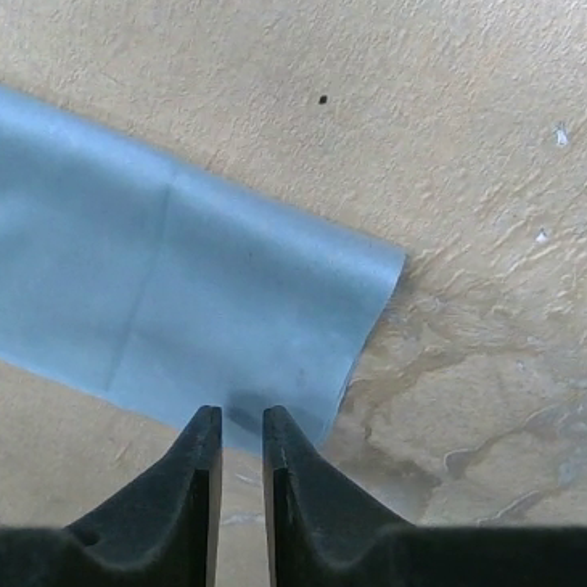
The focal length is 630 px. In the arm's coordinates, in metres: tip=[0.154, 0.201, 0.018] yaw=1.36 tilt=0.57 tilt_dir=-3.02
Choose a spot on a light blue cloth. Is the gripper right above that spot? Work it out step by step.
Light blue cloth: at (31, 235)
Going straight down, the gripper lands at: (248, 405)
Gap right in the image ≈ -0.053 m
Gap up in the image ≈ 0.041 m
Image right, in the arm's axes = (cos(yaw), sin(yaw)) = (cos(1.36), sin(1.36)) = (0.209, 0.978)
Image up, in the arm's axes = (-sin(yaw), cos(yaw)) = (-0.978, 0.209)
Move = gap right × image right + gap up × image up = -0.053 × (0.209, 0.978) + 0.041 × (-0.978, 0.209) = (-0.051, -0.043) m
Target = tip + move = (0.154, 0.201) + (-0.051, -0.043) = (0.103, 0.158) m
Length of the move = √((-0.051)² + (-0.043)²) = 0.067 m
Lined up (within 0.02 m)? 0.067 ≥ 0.02, so no
